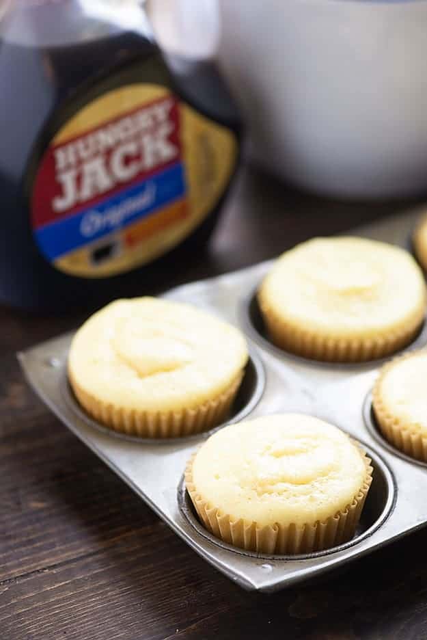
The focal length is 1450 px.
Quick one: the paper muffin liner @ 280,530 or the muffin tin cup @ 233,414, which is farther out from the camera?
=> muffin tin cup
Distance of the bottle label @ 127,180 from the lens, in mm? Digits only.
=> 583
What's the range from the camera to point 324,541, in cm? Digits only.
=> 46.5
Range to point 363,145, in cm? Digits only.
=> 61.5
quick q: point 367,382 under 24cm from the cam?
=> no
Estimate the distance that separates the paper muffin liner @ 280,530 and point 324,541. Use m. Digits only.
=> 0.017
